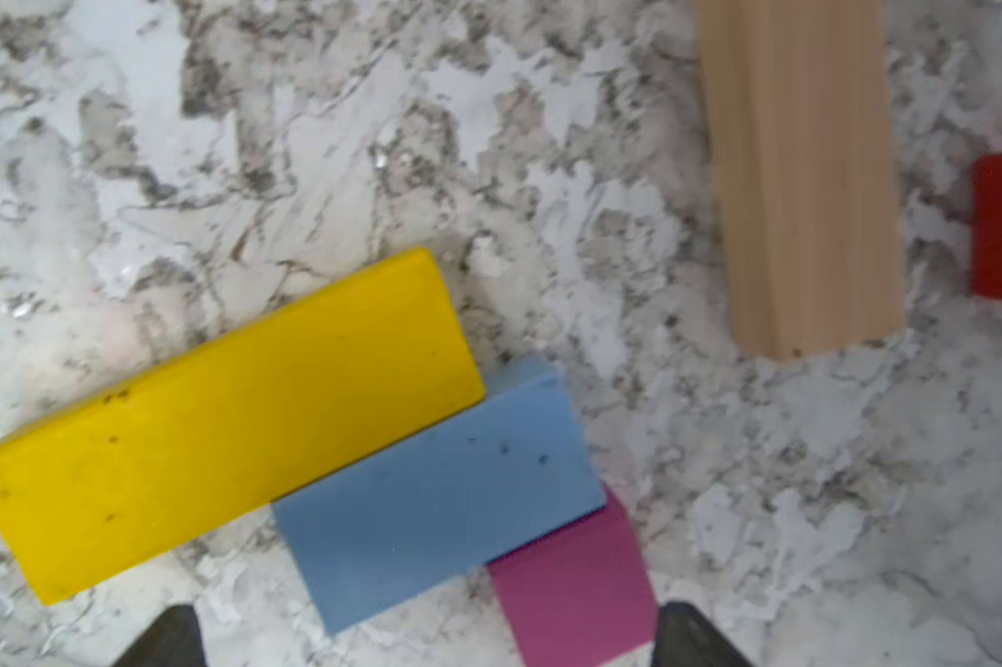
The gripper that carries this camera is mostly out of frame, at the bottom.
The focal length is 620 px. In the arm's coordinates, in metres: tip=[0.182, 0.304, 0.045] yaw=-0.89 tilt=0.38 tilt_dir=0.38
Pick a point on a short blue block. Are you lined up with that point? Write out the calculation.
Short blue block: pixel (465, 492)
Going straight down, the gripper lands at: (400, 561)
Error right in the image ≈ 0.013 m
Error up in the image ≈ 0.013 m
Image right, in the arm's axes = (cos(yaw), sin(yaw)) = (cos(-0.89), sin(-0.89)) = (0.629, -0.777)
Image up, in the arm's axes = (-sin(yaw), cos(yaw)) = (0.777, 0.629)
Move = error right * image right + error up * image up = 0.013 * (0.629, -0.777) + 0.013 * (0.777, 0.629) = (0.018, -0.002) m
New position = tip + move = (0.182, 0.304) + (0.018, -0.002) = (0.200, 0.302) m
Length of the move = sqrt(0.018^2 + (-0.002)^2) = 0.018 m
Lined up (within 0.02 m)? 0.018 < 0.02, so yes
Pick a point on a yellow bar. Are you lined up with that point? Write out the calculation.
Yellow bar: pixel (179, 449)
Going straight down, the gripper lands at: (400, 561)
Error right in the image ≈ -0.041 m
Error up in the image ≈ 0.023 m
Image right, in the arm's axes = (cos(yaw), sin(yaw)) = (cos(-0.89), sin(-0.89)) = (0.629, -0.777)
Image up, in the arm's axes = (-sin(yaw), cos(yaw)) = (0.777, 0.629)
Move = error right * image right + error up * image up = -0.041 * (0.629, -0.777) + 0.023 * (0.777, 0.629) = (-0.008, 0.046) m
New position = tip + move = (0.182, 0.304) + (-0.008, 0.046) = (0.174, 0.350) m
Length of the move = sqrt((-0.008)^2 + 0.046^2) = 0.047 m
Lined up (within 0.02 m)? 0.047 >= 0.02, so no
